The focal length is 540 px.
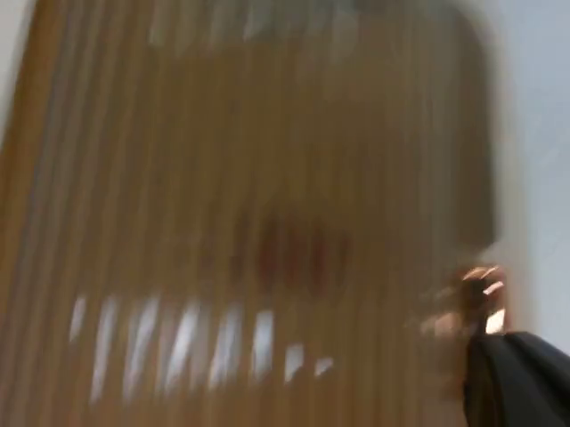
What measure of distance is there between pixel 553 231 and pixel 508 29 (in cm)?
13.6

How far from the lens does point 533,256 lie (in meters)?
0.308

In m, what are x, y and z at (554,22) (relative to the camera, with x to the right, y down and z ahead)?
(0.162, -0.123, 0.336)

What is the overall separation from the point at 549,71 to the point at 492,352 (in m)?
0.278

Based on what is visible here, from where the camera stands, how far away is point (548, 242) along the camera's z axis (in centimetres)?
30.6

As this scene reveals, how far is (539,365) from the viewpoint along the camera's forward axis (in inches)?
3.96

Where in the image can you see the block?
[289, 253]

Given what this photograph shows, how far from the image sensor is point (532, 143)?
0.325 m

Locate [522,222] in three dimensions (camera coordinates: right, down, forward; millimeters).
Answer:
(134, 0, 316)

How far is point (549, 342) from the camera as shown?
0.958 ft

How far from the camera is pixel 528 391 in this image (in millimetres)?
91

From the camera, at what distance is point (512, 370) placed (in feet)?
0.324

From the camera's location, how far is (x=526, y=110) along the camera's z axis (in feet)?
1.089
